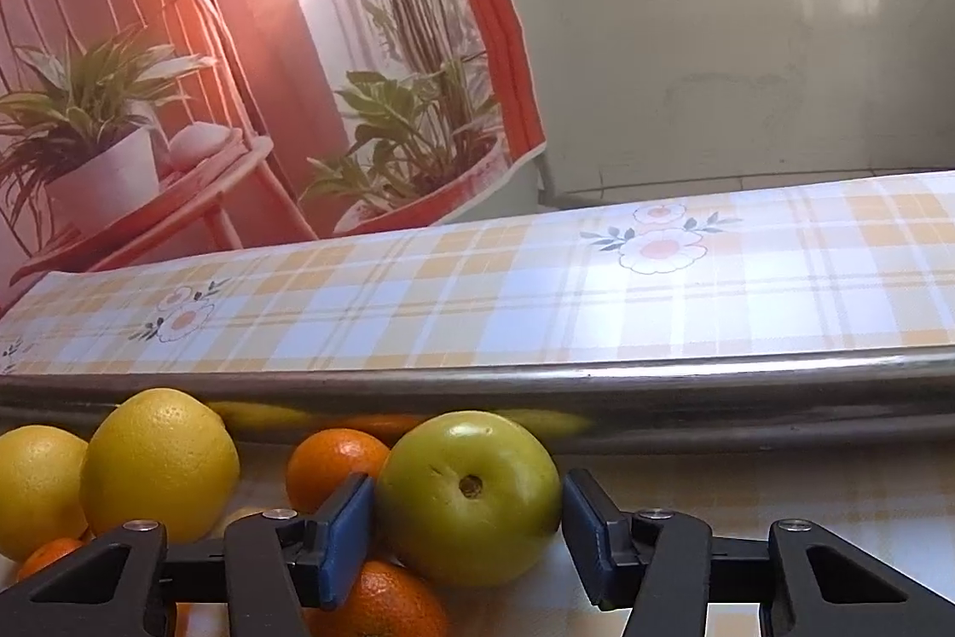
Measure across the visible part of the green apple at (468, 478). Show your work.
True size ≈ 3.8 cm
Endpoints: (468, 411), (468, 586)
Size in the image = 586 − 411 = 175 px
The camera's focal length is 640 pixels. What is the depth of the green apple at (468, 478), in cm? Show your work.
Depth = focal length × true size ÷ size in the image = 640 × 3.8 ÷ 175 = 13.9 cm
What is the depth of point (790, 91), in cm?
106.4
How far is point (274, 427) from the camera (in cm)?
22.1
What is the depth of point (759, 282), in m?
0.231
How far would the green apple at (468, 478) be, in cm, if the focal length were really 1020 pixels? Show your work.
Depth = focal length × true size ÷ size in the image = 1020 × 3.8 ÷ 175 = 22.1 cm
